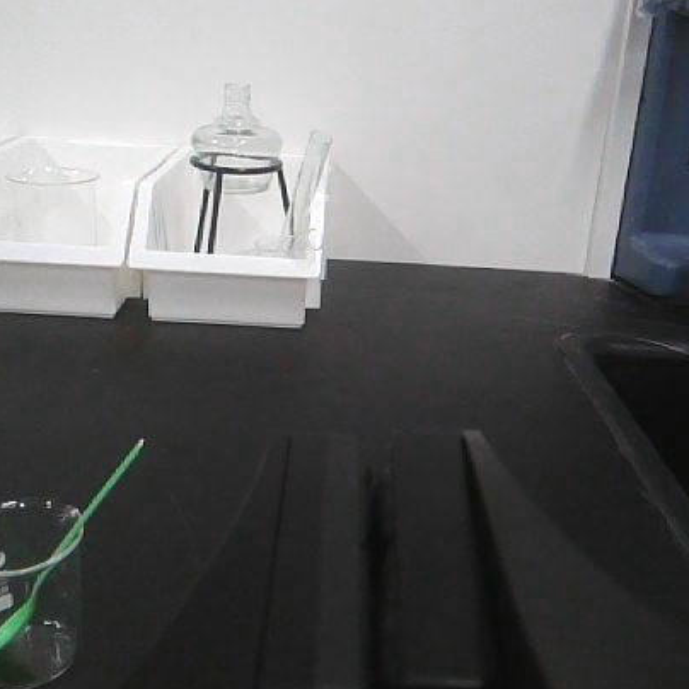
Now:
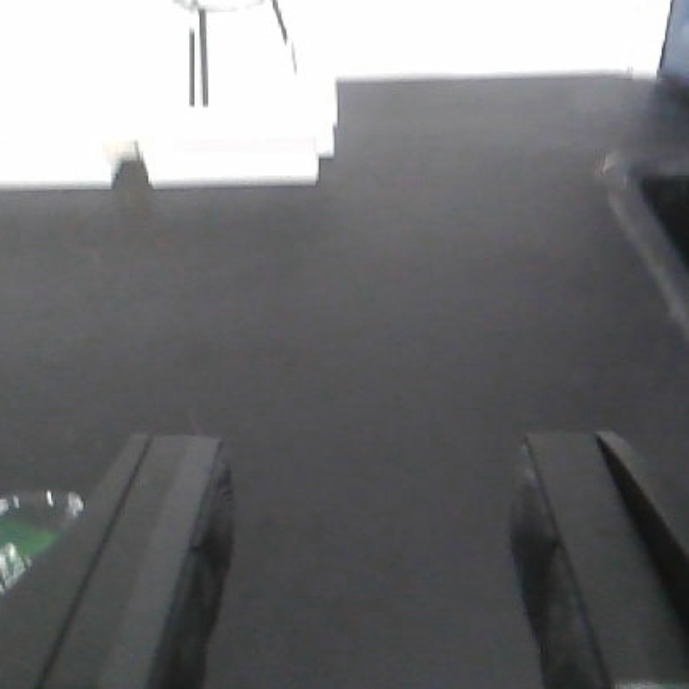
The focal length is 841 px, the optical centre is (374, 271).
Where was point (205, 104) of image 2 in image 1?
[209, 252]
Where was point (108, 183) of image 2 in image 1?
[111, 313]
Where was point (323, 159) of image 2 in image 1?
[309, 309]
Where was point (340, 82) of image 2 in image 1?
[330, 260]
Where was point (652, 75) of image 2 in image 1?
[605, 276]
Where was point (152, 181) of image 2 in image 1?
[152, 315]
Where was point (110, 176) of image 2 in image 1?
[113, 308]
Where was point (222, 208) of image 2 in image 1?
[214, 341]
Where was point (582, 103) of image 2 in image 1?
[543, 292]
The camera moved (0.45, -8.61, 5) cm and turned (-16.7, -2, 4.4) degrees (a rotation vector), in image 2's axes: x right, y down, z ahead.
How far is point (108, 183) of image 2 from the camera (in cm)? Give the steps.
Same point in image 1: (111, 313)
Lens distortion: small
Without the rotation = (111, 313) rotated by (16.7, 2, -4.4) degrees = (131, 85)
Parallax in y = 85 - 183 = -98 px
Pixels from centre = 85 - 271 = -186 px
Depth = (focal length * move down - pixels from centre * move ahead) / parallax = (841 * (-8.61) - (-186) * 5) / (-98) = (-7241.01 - (-930)) / (-98) = -6311.01 / (-98) = 64.4 cm
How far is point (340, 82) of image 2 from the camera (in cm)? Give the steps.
Same point in image 1: (330, 260)
Lens distortion: small
Without the rotation = (330, 260) rotated by (16.7, 2, -4.4) degrees = (348, 10)
Parallax in y = 10 - 82 = -72 px
Pixels from centre = 10 - 271 = -261 px
Depth = (focal length * move down - pixels from centre * move ahead) / parallax = (841 * (-8.61) - (-261) * 5) / (-72) = (-7241.01 - (-1305)) / (-72) = -5936.01 / (-72) = 82.4 cm
